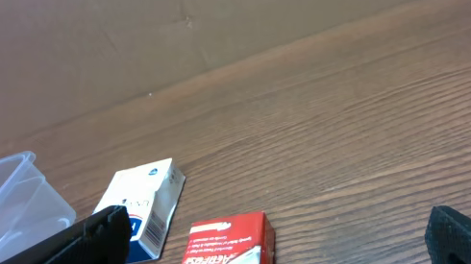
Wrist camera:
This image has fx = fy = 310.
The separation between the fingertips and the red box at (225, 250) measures 17.7 centimetres.
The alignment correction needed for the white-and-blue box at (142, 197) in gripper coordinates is 13.6 centimetres to the left and 14.4 centimetres down.
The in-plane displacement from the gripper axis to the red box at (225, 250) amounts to 4.0 centimetres to the left and 13.5 centimetres down.
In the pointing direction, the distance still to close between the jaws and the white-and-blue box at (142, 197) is 18.0 centimetres.
